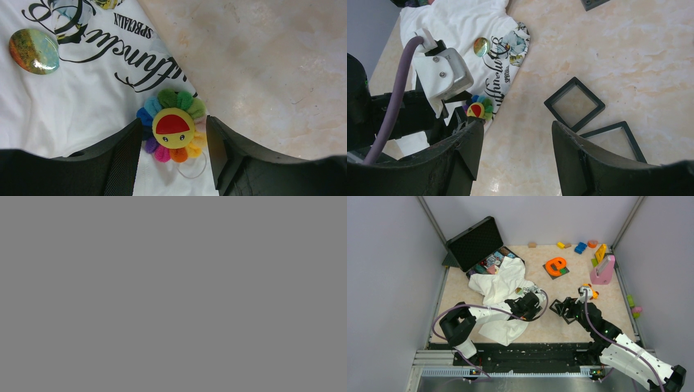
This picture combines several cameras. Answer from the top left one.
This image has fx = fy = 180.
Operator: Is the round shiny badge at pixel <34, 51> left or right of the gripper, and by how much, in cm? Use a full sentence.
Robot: For the fingers to line up with the round shiny badge at pixel <34, 51>, the hand should shift 14 centimetres to the left.
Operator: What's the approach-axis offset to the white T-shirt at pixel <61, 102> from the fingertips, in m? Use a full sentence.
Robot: Depth-wise, along the approach, the white T-shirt at pixel <61, 102> lies in front of the fingers by 0.03 metres.
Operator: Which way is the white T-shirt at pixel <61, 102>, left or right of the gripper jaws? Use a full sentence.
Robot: To grasp the white T-shirt at pixel <61, 102>, the jaws have to slide left.
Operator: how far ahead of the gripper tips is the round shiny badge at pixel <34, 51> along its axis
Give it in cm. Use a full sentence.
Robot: In the pointing direction, the distance still to close between the jaws and the round shiny badge at pixel <34, 51> is 6 centimetres.
